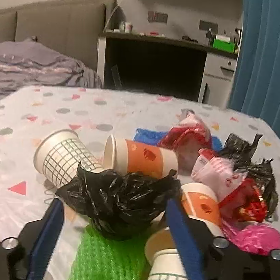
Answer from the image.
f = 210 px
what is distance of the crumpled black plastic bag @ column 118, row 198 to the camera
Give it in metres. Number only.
0.145
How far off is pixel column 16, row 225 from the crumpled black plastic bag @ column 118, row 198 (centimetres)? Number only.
13.8
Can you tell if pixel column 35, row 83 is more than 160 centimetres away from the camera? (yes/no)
No
